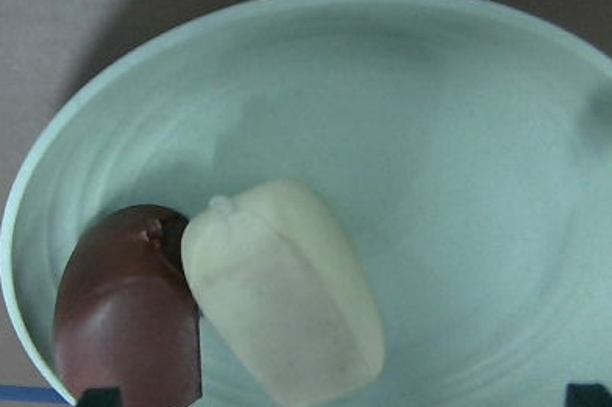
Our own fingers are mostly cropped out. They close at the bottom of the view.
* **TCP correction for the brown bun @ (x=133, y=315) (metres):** 0.053 left, 0.007 up
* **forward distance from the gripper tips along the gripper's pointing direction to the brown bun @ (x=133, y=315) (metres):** 0.035
